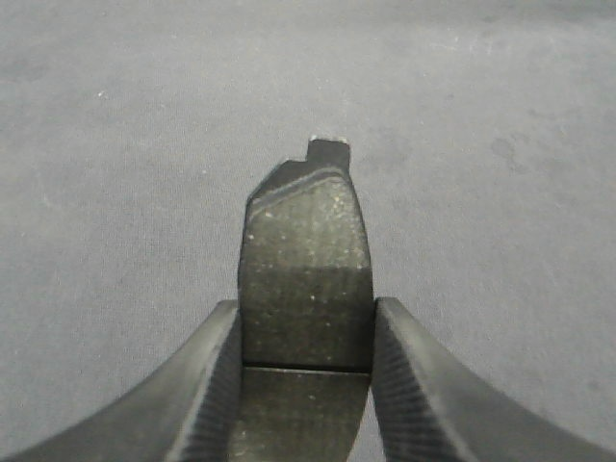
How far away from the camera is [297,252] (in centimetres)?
12.2

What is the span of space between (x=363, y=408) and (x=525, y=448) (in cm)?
6.5

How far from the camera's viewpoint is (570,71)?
48.9cm

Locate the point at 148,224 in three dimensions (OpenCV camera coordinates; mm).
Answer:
(-136, 8, 402)

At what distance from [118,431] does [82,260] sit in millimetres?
352

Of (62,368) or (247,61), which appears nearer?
(62,368)

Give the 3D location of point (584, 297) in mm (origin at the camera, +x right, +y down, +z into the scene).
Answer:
(193, 58, 337)

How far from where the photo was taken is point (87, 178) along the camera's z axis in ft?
1.444

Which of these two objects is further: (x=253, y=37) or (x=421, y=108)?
(x=253, y=37)

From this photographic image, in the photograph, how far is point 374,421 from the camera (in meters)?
0.291

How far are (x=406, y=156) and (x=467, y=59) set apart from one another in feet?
0.531

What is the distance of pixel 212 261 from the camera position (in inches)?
14.76

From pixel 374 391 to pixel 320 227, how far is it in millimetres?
42

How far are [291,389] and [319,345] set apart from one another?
0.53 inches

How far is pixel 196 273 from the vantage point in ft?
1.211

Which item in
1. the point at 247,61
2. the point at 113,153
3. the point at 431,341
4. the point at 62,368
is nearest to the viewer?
the point at 431,341

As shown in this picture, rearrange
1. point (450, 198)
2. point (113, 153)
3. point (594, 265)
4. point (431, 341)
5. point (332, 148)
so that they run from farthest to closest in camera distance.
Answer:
point (113, 153), point (450, 198), point (594, 265), point (332, 148), point (431, 341)

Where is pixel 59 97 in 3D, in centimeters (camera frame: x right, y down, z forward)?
(-27.3, -12.8, 51.8)

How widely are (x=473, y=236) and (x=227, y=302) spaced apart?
293 mm

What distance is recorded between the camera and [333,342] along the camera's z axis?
4.78 inches

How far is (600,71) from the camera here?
19.15 inches

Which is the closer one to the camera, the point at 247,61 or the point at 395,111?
the point at 395,111

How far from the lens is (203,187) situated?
0.425 meters
